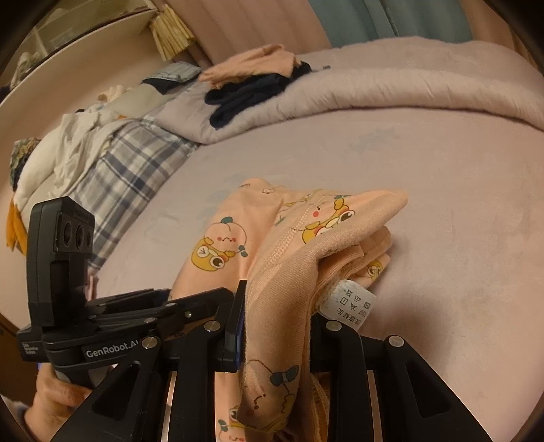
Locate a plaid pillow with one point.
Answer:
(129, 167)

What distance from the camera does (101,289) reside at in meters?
0.411

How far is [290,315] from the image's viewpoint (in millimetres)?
80

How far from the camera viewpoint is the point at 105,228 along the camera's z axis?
1.686 feet

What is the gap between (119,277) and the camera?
15.60 inches

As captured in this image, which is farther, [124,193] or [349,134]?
[124,193]

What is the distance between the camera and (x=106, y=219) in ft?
1.692

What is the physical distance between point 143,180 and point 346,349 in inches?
29.17

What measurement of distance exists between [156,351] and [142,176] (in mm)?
707

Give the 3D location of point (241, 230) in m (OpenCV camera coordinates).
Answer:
(-0.027, -0.003, 0.187)

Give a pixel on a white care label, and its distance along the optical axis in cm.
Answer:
[350, 303], 11.5 cm

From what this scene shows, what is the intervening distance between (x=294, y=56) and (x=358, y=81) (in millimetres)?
276

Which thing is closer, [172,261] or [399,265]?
[399,265]

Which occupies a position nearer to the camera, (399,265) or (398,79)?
(399,265)

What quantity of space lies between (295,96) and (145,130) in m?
0.602

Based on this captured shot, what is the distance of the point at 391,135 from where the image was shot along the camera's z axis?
27.8cm

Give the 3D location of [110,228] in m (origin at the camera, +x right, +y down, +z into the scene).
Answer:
(-0.512, -0.015, 0.528)

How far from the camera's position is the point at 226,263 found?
17.2 cm

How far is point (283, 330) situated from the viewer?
0.251 feet

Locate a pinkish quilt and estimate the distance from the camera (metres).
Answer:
[391,85], 0.297 metres
